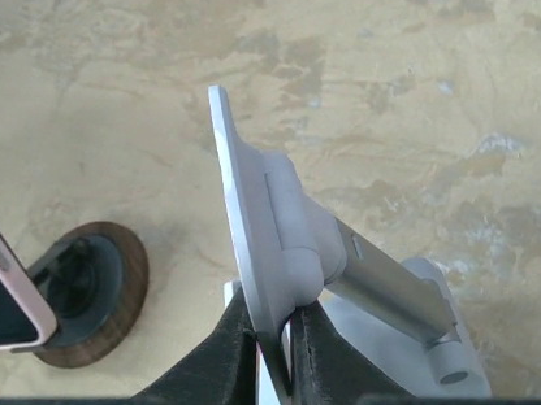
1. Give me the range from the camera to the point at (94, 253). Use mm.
346 millimetres
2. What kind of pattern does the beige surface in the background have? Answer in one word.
Blotchy
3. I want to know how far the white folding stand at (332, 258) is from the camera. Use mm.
143 millimetres
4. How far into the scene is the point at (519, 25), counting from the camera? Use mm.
306 millimetres
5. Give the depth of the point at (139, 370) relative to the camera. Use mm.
308 millimetres
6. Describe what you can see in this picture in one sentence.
A white folding stand is in front of my dark gripper fingers on a blotchy beige surface, with a pinkish phone-like object on a round dark stand with a brown rim at the left.
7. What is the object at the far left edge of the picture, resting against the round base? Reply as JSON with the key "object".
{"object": "pink-edged phone-like device"}
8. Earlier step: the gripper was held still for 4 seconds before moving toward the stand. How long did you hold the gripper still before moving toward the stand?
I held the gripper still for 4 seconds.
